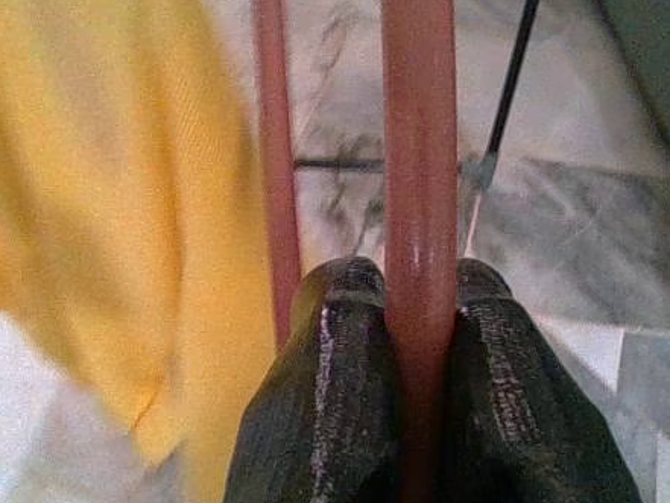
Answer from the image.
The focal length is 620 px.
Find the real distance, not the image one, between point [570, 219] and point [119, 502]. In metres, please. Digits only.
0.792
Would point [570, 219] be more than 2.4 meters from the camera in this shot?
no
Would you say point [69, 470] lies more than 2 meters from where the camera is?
no
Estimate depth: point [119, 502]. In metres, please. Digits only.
0.713
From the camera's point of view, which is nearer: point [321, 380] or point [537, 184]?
point [321, 380]
